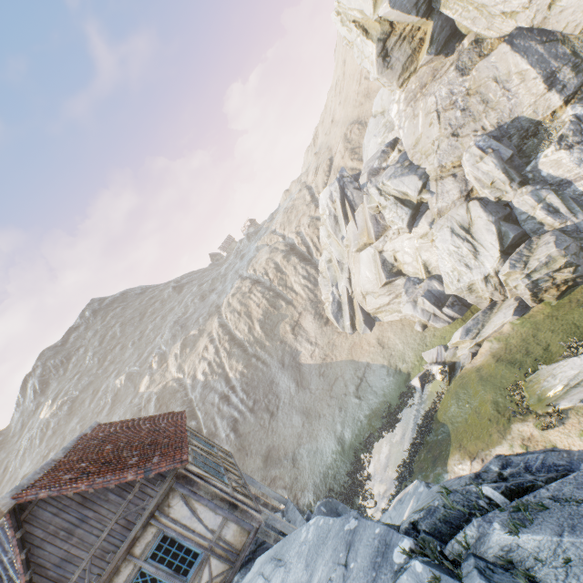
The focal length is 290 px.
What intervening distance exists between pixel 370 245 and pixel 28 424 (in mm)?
100306

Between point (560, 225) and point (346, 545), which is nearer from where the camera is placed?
point (346, 545)

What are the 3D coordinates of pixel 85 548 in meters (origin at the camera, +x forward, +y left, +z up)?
(7.08, 5.01, -6.25)

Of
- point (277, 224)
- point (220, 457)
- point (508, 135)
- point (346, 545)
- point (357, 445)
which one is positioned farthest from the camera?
point (277, 224)

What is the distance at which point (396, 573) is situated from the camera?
177 inches

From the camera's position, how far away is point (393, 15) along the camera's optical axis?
19.6 m

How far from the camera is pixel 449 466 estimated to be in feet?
47.3

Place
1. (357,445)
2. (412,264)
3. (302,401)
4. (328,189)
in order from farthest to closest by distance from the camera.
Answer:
1. (328,189)
2. (302,401)
3. (412,264)
4. (357,445)

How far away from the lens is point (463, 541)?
420cm

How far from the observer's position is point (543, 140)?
54.2ft

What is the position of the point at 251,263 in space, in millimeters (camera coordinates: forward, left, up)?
(56469, 7676, 5382)

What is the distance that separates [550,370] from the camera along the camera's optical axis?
1227 centimetres

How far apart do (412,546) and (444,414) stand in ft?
46.8

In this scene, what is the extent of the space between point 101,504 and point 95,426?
707cm

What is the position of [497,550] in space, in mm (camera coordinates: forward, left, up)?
(3768, -2667, -3350)

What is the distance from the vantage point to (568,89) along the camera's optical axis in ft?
50.4

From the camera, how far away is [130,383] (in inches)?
2333

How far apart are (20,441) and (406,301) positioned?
9806cm

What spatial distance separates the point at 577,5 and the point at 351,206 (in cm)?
1844

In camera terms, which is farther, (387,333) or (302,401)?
(302,401)

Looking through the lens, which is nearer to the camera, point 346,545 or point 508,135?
point 346,545

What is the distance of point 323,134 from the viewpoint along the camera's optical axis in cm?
6469

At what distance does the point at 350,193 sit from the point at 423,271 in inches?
460
